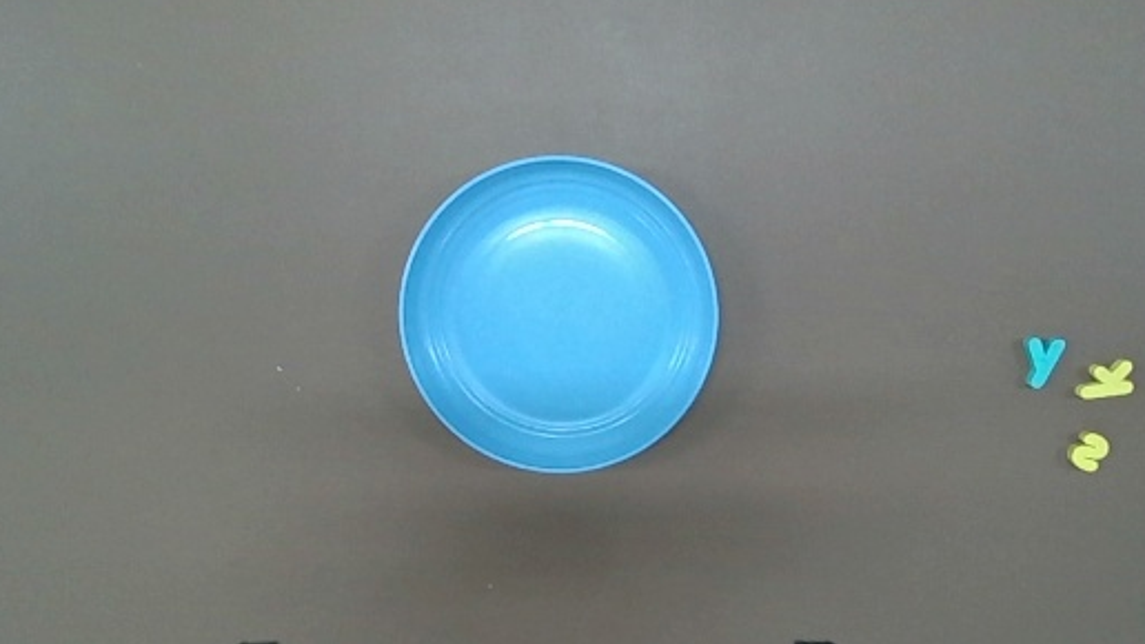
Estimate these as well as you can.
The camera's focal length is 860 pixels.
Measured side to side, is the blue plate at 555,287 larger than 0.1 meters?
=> Yes.
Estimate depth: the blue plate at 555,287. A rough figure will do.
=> 22 inches.
